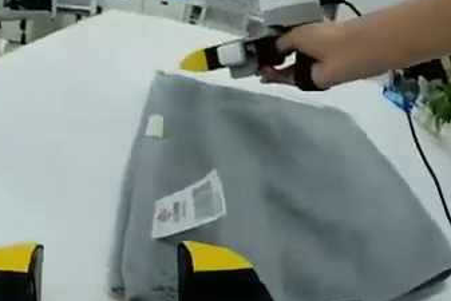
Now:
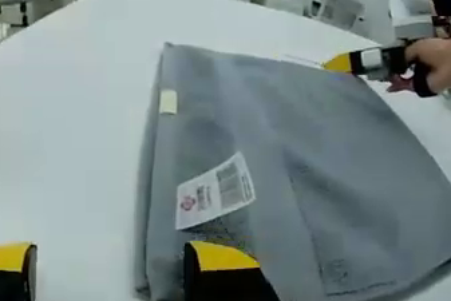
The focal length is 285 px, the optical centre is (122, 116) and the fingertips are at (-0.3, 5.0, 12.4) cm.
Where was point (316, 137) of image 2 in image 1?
[290, 163]
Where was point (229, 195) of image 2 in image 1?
[202, 210]
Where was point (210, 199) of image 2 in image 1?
[185, 213]
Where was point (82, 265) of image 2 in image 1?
[64, 264]
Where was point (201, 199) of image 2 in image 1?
[176, 213]
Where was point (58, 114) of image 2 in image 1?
[50, 127]
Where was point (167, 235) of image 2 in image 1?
[144, 243]
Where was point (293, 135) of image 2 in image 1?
[268, 161]
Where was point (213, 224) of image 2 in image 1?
[186, 234]
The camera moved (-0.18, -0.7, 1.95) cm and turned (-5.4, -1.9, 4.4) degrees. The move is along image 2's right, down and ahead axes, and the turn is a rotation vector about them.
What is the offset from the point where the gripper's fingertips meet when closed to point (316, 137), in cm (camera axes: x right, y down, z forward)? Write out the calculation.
Match in image 1: (290, 163)
Lens distortion: too large to triangulate
Estimated depth: about 22.9 cm
Right of the camera: about 18.9 cm
Down from the camera: about 2.0 cm
From the fingertips = (right, down, depth) - fingertips = (18.9, 2.0, 22.9) - (-0.3, 5.0, 12.4) = (19.2, -3.0, 10.5) cm
Between the fingers? no
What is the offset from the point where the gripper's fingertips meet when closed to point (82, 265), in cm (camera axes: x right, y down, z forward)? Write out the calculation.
Match in image 1: (64, 264)
Lens distortion: noticeable, but triangulation still works here
Without the rotation = (64, 264) rotated by (5.4, 1.9, -4.4) degrees = (86, 234)
Disparity in y = 234 - 265 = -31 px
Pixels from centre = 234 - 116 = 118 px
Depth = (focal length * move down - pixels from centre * move ahead) / disparity = (285 * (-0.7) - 118 * 1.95) / (-31) = (-199.5 - 230.1) / (-31) = -429.6 / (-31) = 13.9 cm
Right of the camera: about -2.2 cm
Down from the camera: about 8.1 cm
From the fingertips = (right, down, depth) - fingertips = (-2.2, 8.1, 13.9) - (-0.3, 5.0, 12.4) = (-1.9, 3.1, 1.5) cm
Between the fingers? no
